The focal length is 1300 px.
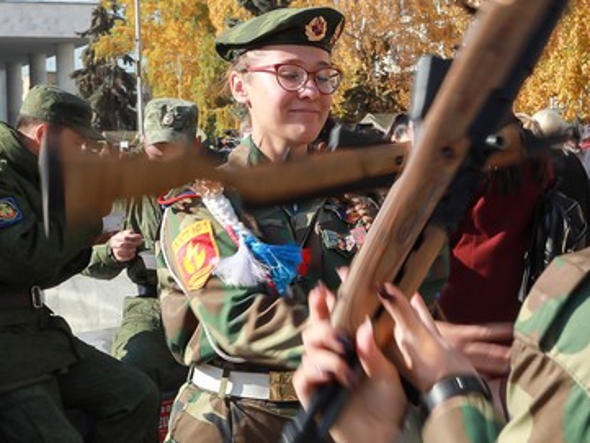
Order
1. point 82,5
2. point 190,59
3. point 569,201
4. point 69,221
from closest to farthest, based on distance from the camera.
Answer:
point 69,221
point 569,201
point 190,59
point 82,5

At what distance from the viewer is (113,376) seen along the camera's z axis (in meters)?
5.40

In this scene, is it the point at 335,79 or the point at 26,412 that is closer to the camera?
the point at 335,79

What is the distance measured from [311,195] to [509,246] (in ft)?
17.4

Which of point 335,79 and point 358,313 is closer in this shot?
point 358,313

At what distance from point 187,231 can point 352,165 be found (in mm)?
1549

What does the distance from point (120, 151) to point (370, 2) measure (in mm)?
33476

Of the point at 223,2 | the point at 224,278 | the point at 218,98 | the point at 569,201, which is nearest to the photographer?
the point at 224,278

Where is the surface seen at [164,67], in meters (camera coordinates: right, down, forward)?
(-5.38, -6.32, 53.92)

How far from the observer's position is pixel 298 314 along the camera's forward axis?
10.0ft

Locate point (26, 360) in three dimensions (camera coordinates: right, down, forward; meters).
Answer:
(-1.04, 0.54, 5.07)

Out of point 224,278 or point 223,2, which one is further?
point 223,2

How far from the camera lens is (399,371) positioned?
5.64 feet

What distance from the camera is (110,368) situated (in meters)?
5.41

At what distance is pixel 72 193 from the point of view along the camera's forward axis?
1522 mm

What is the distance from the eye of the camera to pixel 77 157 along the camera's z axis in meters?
1.54

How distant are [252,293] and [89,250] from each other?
8.31 ft

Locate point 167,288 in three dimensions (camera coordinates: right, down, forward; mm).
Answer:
(-349, 184, 3567)

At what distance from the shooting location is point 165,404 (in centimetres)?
613

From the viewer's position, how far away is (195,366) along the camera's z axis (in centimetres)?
349

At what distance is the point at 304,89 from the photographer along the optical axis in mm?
3500

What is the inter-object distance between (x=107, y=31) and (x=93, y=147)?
6821 cm

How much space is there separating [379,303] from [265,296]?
1.39 meters
